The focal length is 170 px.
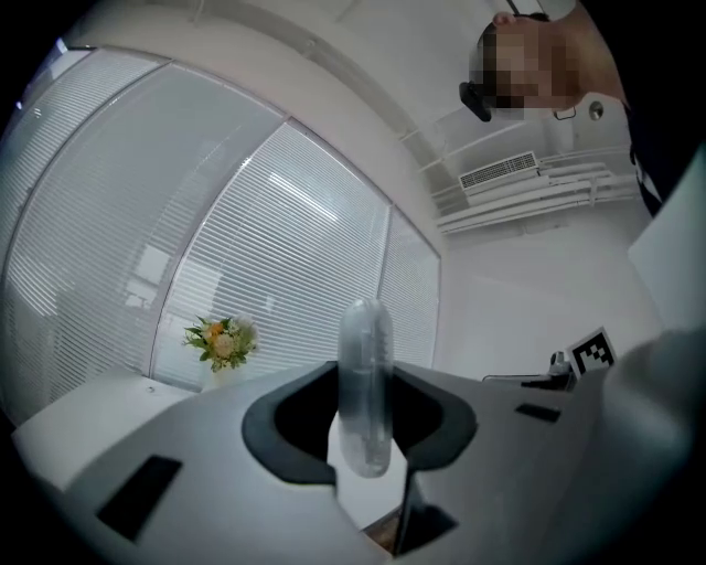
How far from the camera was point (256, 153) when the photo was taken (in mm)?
659

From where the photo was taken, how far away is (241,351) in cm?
38.3

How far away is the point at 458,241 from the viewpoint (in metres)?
2.11

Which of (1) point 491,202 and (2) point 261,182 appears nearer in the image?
(2) point 261,182

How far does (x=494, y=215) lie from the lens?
1.50 meters

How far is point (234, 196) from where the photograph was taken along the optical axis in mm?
603

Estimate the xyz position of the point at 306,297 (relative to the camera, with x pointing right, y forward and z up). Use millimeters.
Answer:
(-246, 808, -71)

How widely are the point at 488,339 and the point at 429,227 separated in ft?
4.68

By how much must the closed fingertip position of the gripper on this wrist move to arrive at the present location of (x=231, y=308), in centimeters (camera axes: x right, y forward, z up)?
(-51.1, 46.8, -4.9)

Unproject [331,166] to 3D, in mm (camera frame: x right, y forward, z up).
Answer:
(-162, 983, 796)

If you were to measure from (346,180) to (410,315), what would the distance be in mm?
1199

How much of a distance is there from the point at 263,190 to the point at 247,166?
0.16 meters

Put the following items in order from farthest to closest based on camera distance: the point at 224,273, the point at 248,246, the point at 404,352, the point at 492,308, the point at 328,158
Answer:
the point at 492,308 → the point at 404,352 → the point at 328,158 → the point at 248,246 → the point at 224,273

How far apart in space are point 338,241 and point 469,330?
5.744 feet

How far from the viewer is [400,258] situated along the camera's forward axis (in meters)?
1.38

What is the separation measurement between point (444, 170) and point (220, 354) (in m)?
2.61

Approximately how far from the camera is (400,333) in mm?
1291

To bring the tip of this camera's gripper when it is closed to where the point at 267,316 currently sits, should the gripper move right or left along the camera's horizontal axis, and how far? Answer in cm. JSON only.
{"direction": "left", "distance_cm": 39.5}

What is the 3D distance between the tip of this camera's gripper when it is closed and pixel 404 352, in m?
1.36

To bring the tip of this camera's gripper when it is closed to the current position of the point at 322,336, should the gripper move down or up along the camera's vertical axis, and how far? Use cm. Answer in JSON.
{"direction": "down", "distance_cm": 22.7}

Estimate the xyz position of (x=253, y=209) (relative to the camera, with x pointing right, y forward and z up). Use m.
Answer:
(-0.472, 0.660, 0.344)

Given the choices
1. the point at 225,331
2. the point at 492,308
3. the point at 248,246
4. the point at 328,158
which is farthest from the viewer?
the point at 492,308

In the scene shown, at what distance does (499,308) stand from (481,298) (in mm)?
234

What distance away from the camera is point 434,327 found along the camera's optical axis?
171.0 cm

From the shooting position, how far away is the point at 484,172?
48.70 inches

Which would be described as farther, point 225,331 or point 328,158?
point 328,158

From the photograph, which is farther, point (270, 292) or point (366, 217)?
point (366, 217)
